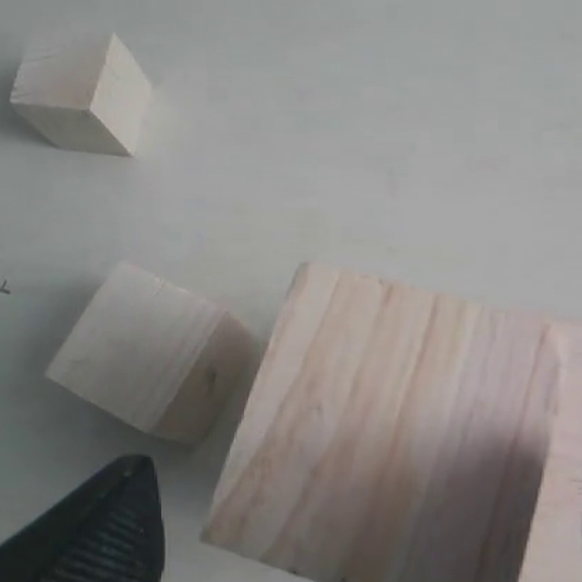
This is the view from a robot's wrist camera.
**Which way is the small cube at (80, 91) from the fingertips, left or right, and how far in metres?**
Left: 0.117 m

**how far till the fingertips are even with the small cube at (80, 91)
Give it in metres.**
Around 0.205 m

